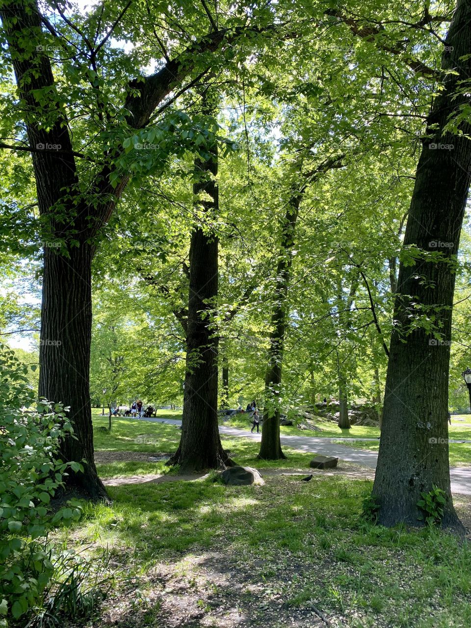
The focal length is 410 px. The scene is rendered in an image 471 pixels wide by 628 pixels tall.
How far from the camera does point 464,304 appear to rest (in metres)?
16.0

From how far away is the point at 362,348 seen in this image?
7.11 m

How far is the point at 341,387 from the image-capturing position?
23.8 ft

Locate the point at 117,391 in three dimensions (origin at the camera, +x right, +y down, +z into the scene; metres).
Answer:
(-3.69, 2.43, 12.68)

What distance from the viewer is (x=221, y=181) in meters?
12.6

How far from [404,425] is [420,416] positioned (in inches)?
9.8

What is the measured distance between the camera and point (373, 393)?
11.0 meters

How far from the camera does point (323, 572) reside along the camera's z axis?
4.17 meters

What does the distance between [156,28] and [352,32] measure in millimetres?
3290

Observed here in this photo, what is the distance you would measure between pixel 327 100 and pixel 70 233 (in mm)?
4982

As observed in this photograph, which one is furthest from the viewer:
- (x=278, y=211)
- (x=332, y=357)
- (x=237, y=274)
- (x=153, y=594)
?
(x=237, y=274)

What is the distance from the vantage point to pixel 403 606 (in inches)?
141

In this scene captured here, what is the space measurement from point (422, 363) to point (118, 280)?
950 cm

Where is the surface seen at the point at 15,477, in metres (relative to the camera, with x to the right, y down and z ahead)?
(-1.74, 1.29, 3.20)

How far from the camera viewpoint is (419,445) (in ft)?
18.2

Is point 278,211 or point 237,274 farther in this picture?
point 237,274

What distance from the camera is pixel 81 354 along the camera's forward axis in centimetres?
629

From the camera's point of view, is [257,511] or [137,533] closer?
[137,533]

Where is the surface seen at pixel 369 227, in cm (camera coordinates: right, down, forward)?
(242, -156, 733)

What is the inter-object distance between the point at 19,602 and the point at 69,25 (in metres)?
6.82

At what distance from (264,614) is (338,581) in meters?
0.89

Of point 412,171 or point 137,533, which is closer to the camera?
point 137,533

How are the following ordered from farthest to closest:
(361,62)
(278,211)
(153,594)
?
(278,211) → (361,62) → (153,594)
